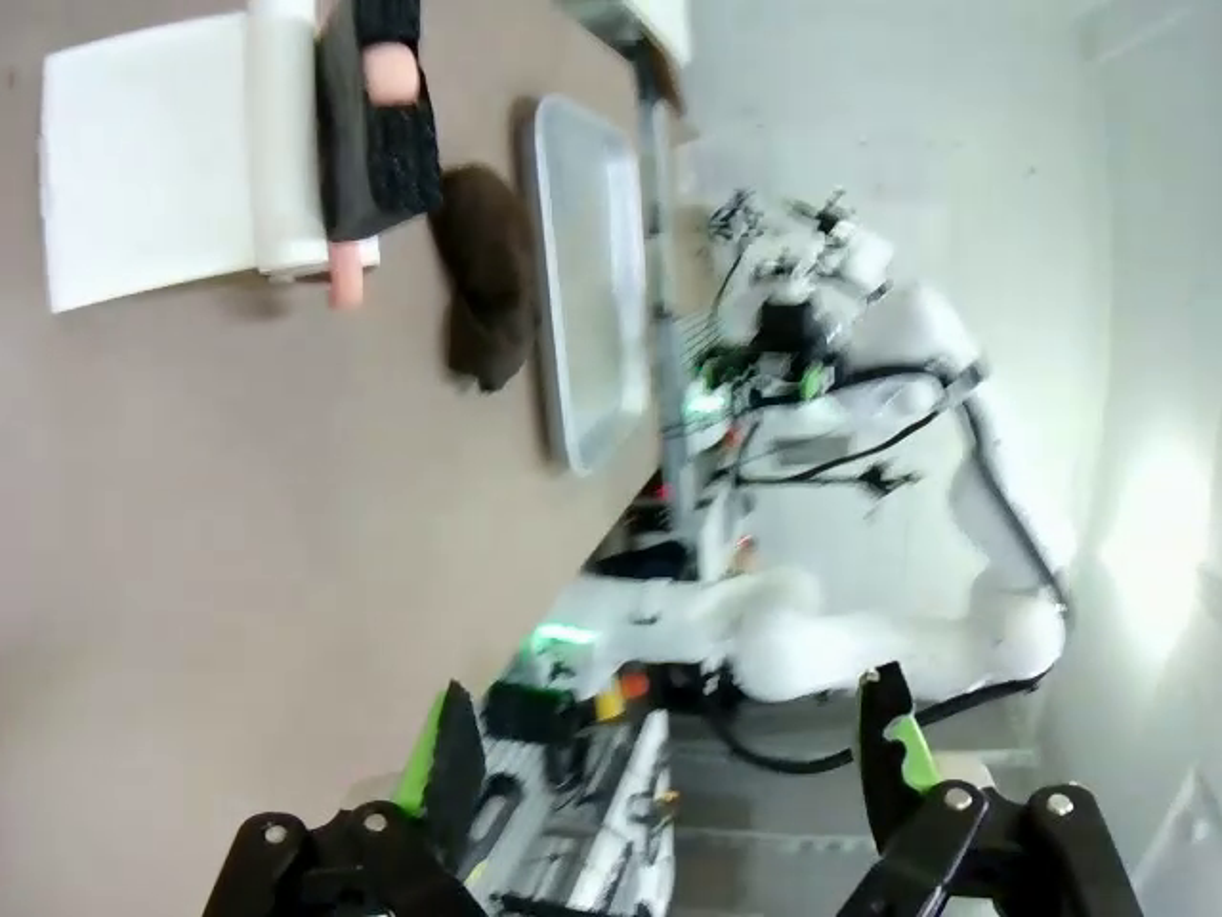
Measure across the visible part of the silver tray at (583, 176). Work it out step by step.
Physical size ≈ 37.3 cm
Edge pixels: (574, 103), (607, 457)
Size in pixels = √((607 - 574)² + (457 - 103)²) = 356 px
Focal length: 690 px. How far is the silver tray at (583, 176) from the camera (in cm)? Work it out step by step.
Depth = focal length × physical size / size in pixels = 690 × 37.3 / 356 = 72.3 cm
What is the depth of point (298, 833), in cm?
8.5
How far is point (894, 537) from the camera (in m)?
3.511
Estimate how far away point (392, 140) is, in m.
0.169
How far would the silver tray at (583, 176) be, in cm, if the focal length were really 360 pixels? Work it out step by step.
Depth = focal length × physical size / size in pixels = 360 × 37.3 / 356 = 37.7 cm
